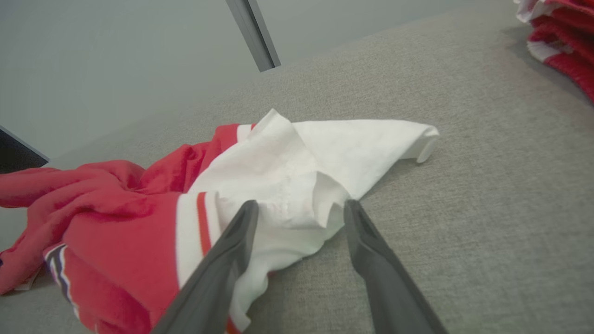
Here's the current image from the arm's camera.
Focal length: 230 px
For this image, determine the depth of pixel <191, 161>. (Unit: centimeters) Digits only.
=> 16.6
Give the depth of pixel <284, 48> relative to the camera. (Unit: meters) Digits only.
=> 0.600
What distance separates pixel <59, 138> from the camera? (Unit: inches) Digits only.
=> 33.3
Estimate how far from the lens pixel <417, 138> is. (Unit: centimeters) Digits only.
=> 11.9
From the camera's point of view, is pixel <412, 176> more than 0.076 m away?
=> Yes
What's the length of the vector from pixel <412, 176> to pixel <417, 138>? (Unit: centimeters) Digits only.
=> 2.3
